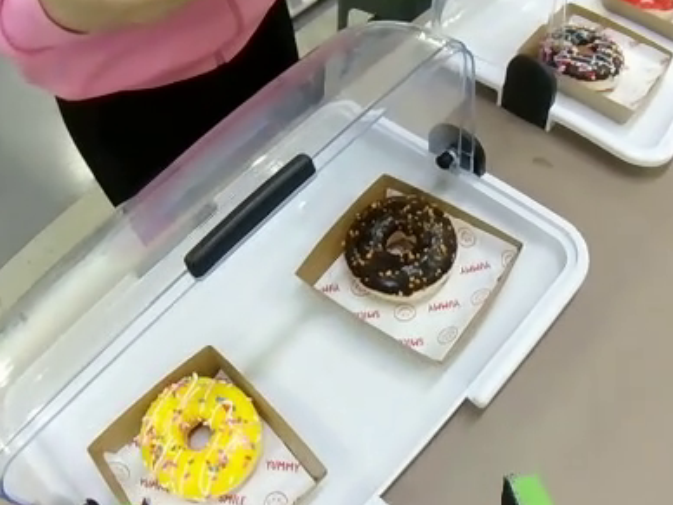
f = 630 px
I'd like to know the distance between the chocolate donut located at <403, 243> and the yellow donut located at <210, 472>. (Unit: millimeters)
Roughly 242 millimeters
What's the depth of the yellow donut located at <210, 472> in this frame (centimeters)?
Roughly 44 centimeters
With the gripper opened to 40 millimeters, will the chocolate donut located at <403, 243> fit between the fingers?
No
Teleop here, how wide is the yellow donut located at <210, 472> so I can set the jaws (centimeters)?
Roughly 9 centimeters
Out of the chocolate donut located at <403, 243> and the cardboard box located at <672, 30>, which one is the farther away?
The cardboard box
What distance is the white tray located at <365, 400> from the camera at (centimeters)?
Roughly 48 centimeters
